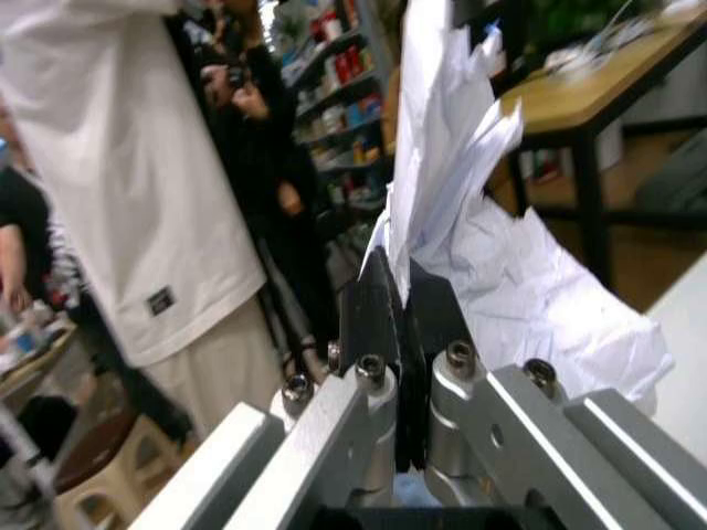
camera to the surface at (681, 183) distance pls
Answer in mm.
1568 millimeters
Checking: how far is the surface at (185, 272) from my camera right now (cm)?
72.6 centimeters
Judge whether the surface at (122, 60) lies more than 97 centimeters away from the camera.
no
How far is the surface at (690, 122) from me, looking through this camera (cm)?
209.6 centimeters
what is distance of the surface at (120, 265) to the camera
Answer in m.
0.731 meters
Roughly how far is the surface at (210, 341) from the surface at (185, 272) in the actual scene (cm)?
11.8 centimeters
